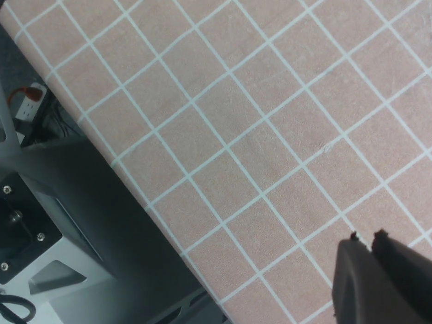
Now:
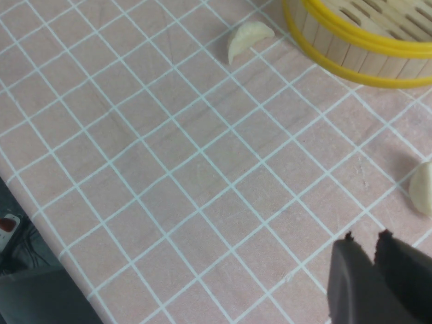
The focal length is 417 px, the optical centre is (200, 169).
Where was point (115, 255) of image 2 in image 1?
[137, 121]
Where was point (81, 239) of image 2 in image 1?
[99, 103]
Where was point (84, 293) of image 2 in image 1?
[107, 160]
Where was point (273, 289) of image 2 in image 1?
[308, 160]
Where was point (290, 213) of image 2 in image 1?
[336, 74]
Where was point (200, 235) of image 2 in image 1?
[230, 100]
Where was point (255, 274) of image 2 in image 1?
[290, 144]
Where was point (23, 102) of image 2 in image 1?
out of view
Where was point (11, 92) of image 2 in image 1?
out of view
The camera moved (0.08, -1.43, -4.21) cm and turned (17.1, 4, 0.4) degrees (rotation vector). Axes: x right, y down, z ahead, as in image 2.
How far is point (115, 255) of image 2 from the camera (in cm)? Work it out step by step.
Same point in image 1: (137, 121)
Lens distortion: small
Corrected for the turn = (137, 121) rotated by (-17.1, -4, -0.4) degrees = (106, 247)
Parallax in x = 106 - 115 = -9 px, too small to triangulate
Estimated depth ≈ 39.2 cm
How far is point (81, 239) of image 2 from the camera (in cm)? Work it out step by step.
Same point in image 1: (99, 103)
Lens distortion: small
Corrected for the turn = (99, 103) rotated by (-17.1, -4, -0.4) degrees = (68, 229)
Parallax in x = 68 - 81 = -13 px
Pixels from centre = 68 - 200 = -132 px
Depth = (focal length * move right - pixels from centre * move ahead) / parallax = (417 * 0.08 - (-132) * (-4.21)) / (-13) = (33.36 - 555.72) / (-13) = -522.36 / (-13) = 40.2 cm
